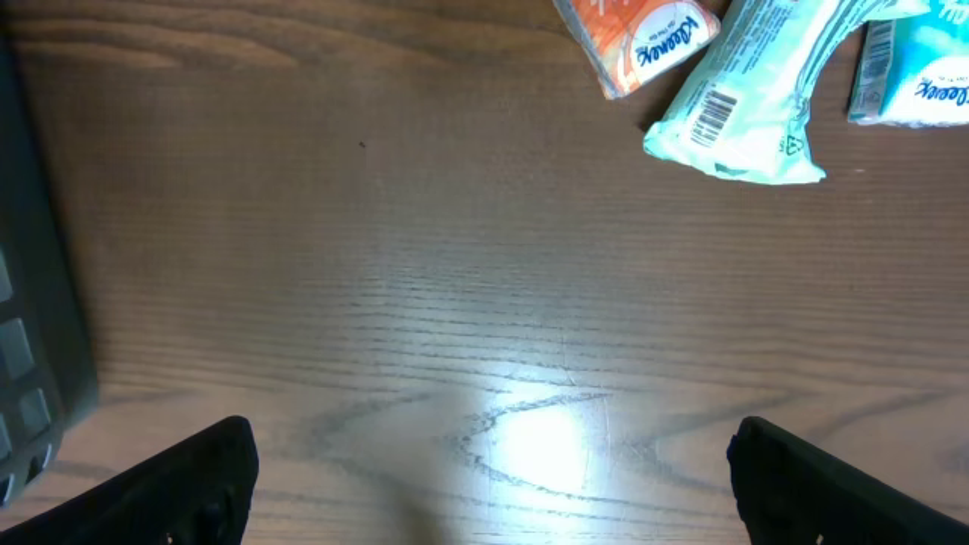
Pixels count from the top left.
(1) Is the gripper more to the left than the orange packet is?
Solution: yes
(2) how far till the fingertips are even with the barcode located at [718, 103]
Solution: 15.7 centimeters
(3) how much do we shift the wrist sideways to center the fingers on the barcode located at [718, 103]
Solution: right by 10.2 centimeters
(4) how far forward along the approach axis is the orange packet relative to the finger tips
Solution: 16.1 centimeters
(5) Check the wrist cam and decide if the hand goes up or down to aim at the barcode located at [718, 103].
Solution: up
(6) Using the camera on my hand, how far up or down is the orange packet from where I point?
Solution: up by 7.2 centimeters
